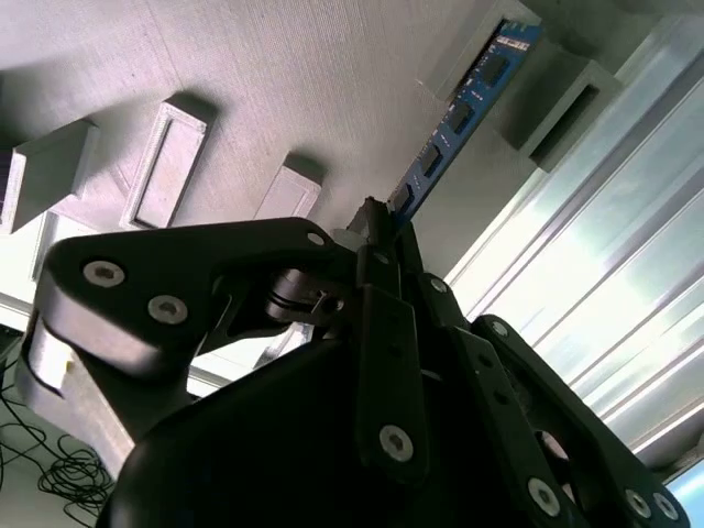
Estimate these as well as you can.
Compute the depth of pixel 63,62 in camera coordinates.
15.6 centimetres
What's the distance from my viewpoint to pixel 525,211?
19.3 centimetres
What is the distance between the camera and pixel 568,47?
15.2 centimetres
the depth at pixel 395,265?
12.2 centimetres
dist pixel 568,47 to pixel 490,130?
3.7 centimetres
Which would the camera see as farther away: pixel 410,264 or pixel 490,130?
Pixel 490,130
How much distance lies between pixel 63,62 and pixel 395,265, point to point?
14.2 centimetres
What distance separates pixel 525,211 from pixel 42,59?
19.9 centimetres
